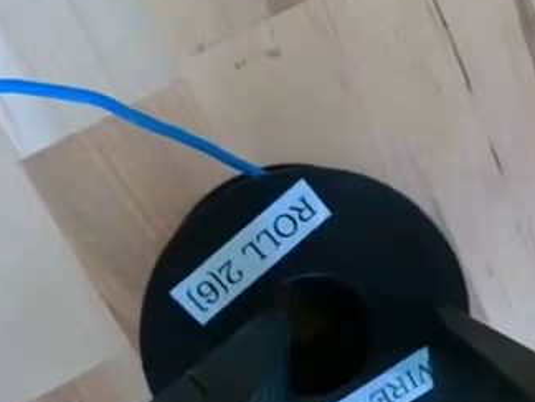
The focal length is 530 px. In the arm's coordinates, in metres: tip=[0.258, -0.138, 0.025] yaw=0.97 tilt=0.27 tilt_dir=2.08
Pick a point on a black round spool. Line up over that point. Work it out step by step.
Black round spool: at (374, 255)
Where the gripper would land: (360, 329)
Offset right in the image ≈ 0.003 m
Offset up in the image ≈ 0.015 m
Image right, in the arm's axes = (cos(yaw), sin(yaw)) = (cos(0.97), sin(0.97)) = (0.565, 0.825)
Image up, in the arm's axes = (-sin(yaw), cos(yaw)) = (-0.825, 0.565)
Move = offset right × image right + offset up × image up = 0.003 × (0.565, 0.825) + 0.015 × (-0.825, 0.565) = (-0.011, 0.011) m
Goal = tip + move = (0.258, -0.138) + (-0.011, 0.011) = (0.247, -0.127) m
Length of the move = √((-0.011)² + 0.011²) = 0.016 m
Lined up before moving (within 0.02 m)? 0.016 < 0.02, so yes
